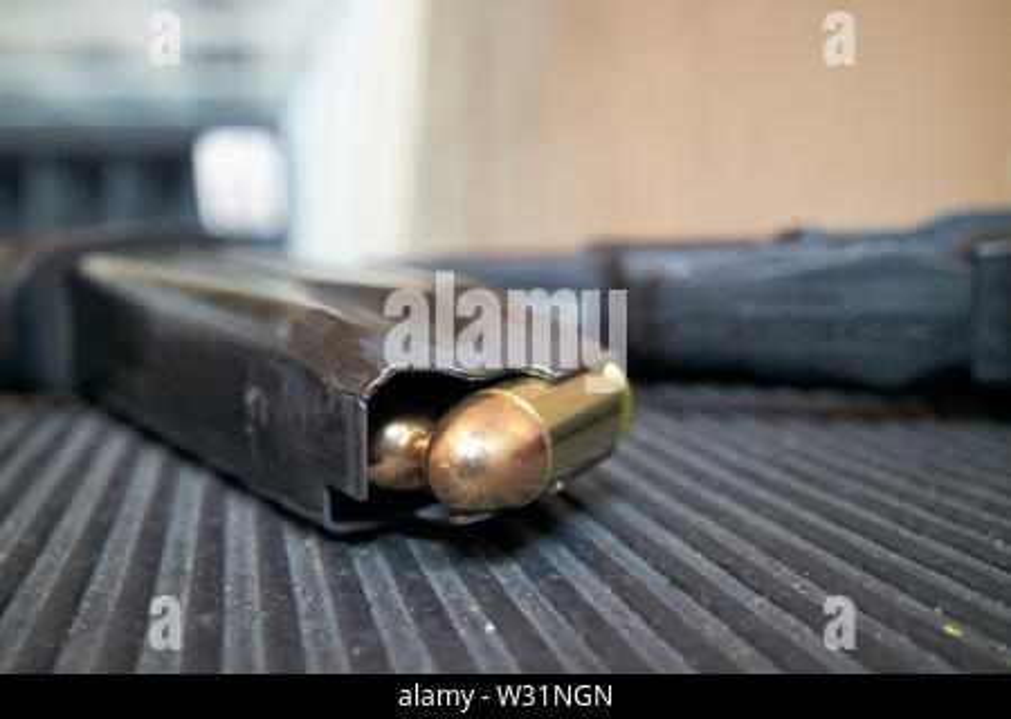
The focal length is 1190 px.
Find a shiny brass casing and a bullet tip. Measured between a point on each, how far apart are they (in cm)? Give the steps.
Shiny brass casing: pixel (524, 437), depth ≈ 9.0 cm
Bullet tip: pixel (488, 454), depth ≈ 8.9 cm
Difference across the image ≈ 0.3 cm
Depth difference = 9.0 - 8.9 = 0.1 cm
Distance = sqrt(difference across the image^2 + depth difference^2) = sqrt(0.3^2 + 0.1^2) = 0.3 cm
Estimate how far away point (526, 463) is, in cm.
9.1
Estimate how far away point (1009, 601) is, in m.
0.086
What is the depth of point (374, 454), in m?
0.093
